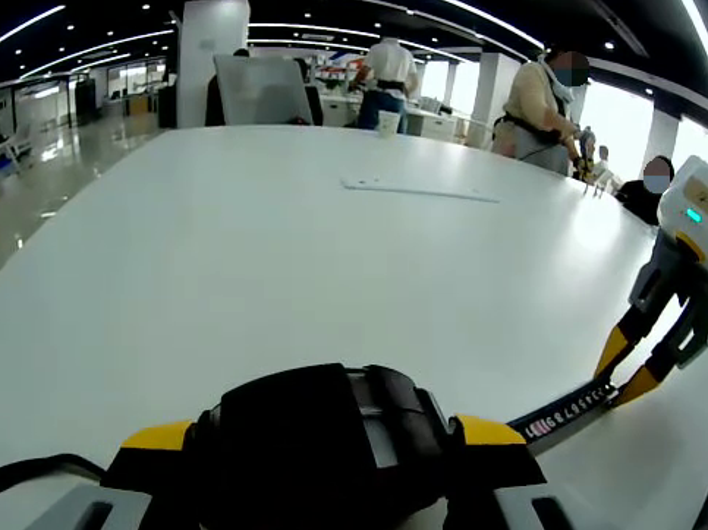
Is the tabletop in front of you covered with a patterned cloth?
No, the tabletop is bare and plain white.
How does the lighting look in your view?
The room is brightly lit, with overexposed windows on the right and glare on the tabletop.
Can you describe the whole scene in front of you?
I'm over a large white table in an open office, with a black object between my yellow-tipped jaws and a black strip printed with numbers running from it to another gripper on the right. A thin pale strip and a cup are farther back on the table. Beyond it are chairs, desks and several people.
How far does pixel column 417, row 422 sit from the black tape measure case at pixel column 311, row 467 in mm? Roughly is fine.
I get 30 mm.
